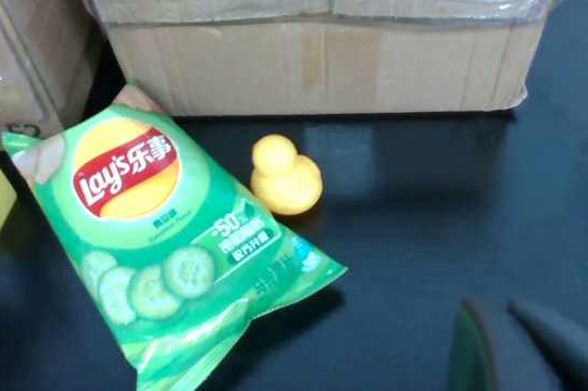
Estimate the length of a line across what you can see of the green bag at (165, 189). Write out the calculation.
Physical span ~ 15.6 cm
Edges: (123, 106), (239, 337)
Span in pixels = sqrt((239 - 123)**2 + (337 - 106)**2) = 258 px
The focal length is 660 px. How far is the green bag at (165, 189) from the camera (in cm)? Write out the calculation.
Depth = focal length * physical span / span in pixels = 660 * 15.6 / 258 = 39.9 cm
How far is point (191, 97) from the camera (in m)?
0.488
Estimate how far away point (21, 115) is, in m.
0.461
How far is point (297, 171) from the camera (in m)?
0.432
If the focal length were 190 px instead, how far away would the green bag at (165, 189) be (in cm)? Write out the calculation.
Depth = focal length * physical span / span in pixels = 190 * 15.6 / 258 = 11.5 cm
